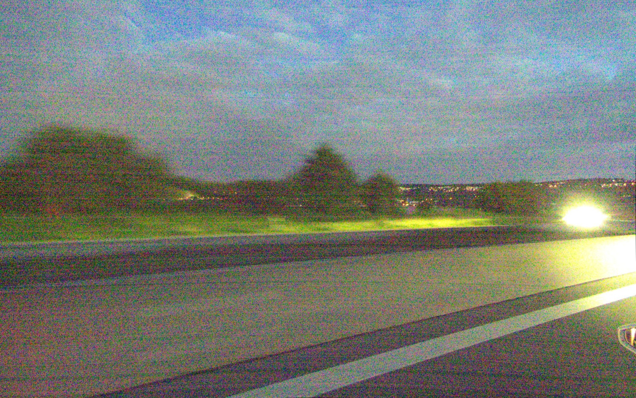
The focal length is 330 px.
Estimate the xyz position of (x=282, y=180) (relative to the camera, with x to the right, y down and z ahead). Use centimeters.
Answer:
(-354, -190, 3055)

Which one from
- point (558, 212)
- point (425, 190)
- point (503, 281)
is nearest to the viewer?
point (503, 281)

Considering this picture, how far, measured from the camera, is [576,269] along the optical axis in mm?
6522

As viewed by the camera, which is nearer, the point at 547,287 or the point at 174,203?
the point at 547,287

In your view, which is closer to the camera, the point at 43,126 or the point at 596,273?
the point at 596,273

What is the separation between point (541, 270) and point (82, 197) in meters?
25.6

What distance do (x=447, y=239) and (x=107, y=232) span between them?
795 inches

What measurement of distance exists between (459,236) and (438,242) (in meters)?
0.88

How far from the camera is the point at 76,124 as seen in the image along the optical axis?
75.6 ft

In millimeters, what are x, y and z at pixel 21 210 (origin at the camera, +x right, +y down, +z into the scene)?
(-18763, 571, 20432)

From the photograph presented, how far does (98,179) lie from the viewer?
2210cm

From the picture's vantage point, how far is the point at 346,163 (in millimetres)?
32566

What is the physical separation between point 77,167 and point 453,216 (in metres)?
35.9

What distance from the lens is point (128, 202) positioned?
23.3 meters

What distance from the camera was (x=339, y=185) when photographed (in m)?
31.5

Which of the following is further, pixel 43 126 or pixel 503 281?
pixel 43 126

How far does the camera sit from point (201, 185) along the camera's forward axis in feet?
86.0

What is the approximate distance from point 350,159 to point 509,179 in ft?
102

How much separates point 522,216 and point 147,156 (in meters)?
44.1

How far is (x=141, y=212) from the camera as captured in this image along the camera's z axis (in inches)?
933

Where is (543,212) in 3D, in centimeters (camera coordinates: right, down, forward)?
(3523, 169, 5149)

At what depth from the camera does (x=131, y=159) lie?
25.0m

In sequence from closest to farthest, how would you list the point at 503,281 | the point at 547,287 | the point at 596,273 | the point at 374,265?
1. the point at 374,265
2. the point at 503,281
3. the point at 547,287
4. the point at 596,273
